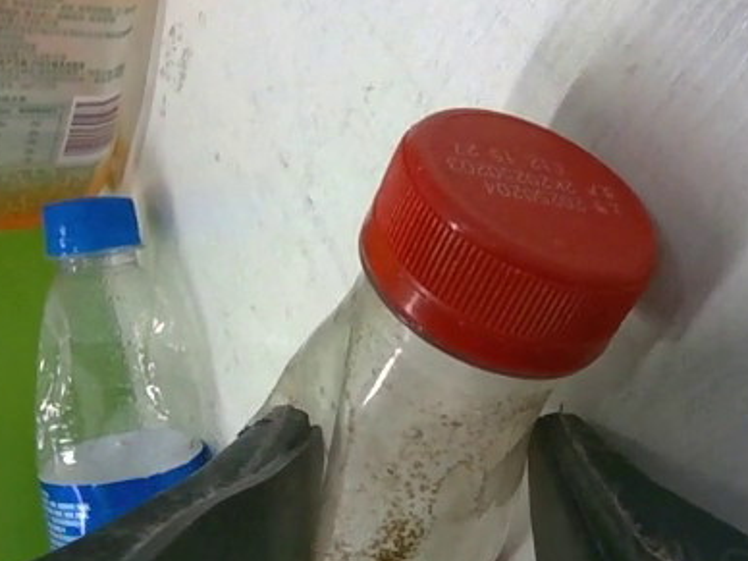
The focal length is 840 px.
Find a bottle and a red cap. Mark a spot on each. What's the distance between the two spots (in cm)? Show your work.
Bottle: at (122, 428), depth ≈ 28.6 cm
Red cap: at (507, 240), depth ≈ 10.0 cm
Offset across the image ≈ 12.6 cm
Depth offset = 28.6 - 10.0 = 18.6 cm
Straight-line distance = √(offset across the image² + depth offset²) = √(12.6² + 18.6²) = 22.5 cm
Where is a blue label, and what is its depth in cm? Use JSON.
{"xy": [83, 506], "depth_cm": 27.8}
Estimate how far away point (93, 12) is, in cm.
24.9
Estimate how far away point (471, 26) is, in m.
0.149
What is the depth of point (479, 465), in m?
0.124
